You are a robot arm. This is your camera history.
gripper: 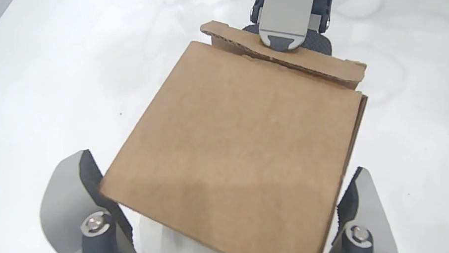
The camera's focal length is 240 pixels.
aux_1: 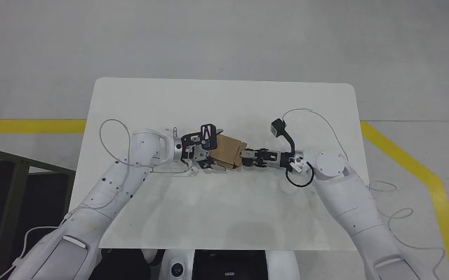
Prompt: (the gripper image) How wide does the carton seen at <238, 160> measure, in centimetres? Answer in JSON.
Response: {"result_cm": 8.8}

